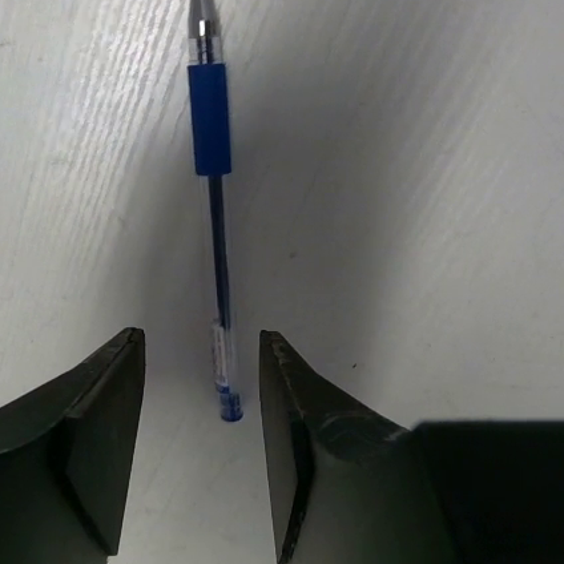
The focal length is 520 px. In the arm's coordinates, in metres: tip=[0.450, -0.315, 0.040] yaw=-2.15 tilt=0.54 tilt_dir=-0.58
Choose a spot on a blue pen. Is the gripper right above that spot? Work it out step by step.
Blue pen: pixel (206, 72)
Going straight down, the gripper lands at: (203, 310)
Gap right in the image ≈ 0.003 m
Gap up in the image ≈ 0.072 m
Image right, in the arm's axes = (cos(yaw), sin(yaw)) = (cos(-2.15), sin(-2.15)) = (-0.547, -0.837)
Image up, in the arm's axes = (-sin(yaw), cos(yaw)) = (0.837, -0.547)
Move = gap right · image right + gap up · image up = 0.003 · (-0.547, -0.837) + 0.072 · (0.837, -0.547) = (0.059, -0.042) m
Target = tip + move = (0.450, -0.315) + (0.059, -0.042) = (0.509, -0.357) m
Distance to move = √(0.059² + (-0.042)²) = 0.072 m
Lined up (within 0.02 m)? 0.072 ≥ 0.02, so no
